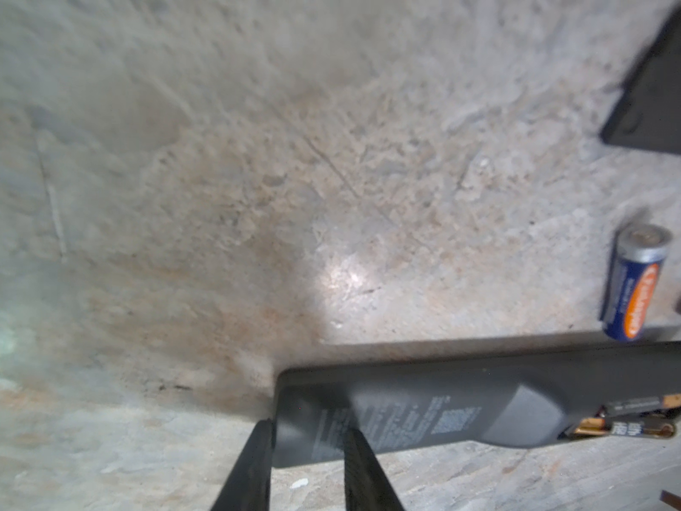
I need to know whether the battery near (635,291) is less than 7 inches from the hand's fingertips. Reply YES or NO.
YES
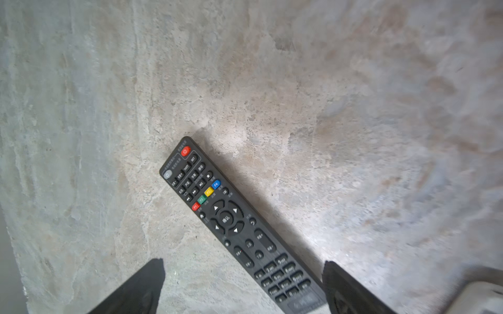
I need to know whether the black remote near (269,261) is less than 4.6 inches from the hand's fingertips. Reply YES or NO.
YES
